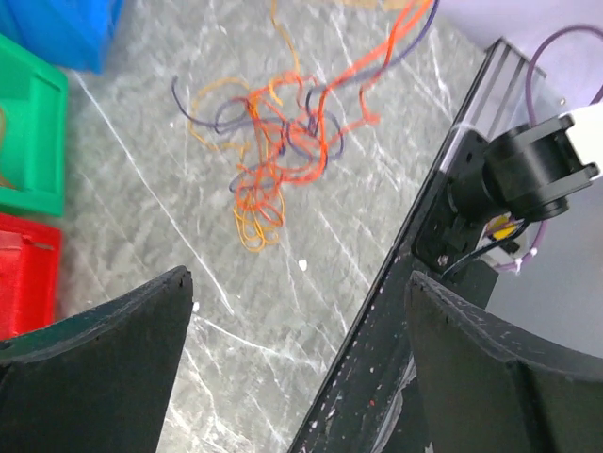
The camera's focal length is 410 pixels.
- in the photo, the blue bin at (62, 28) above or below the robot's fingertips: above
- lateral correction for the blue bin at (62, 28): left
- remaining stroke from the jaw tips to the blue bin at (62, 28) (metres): 0.227
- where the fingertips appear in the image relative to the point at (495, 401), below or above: above
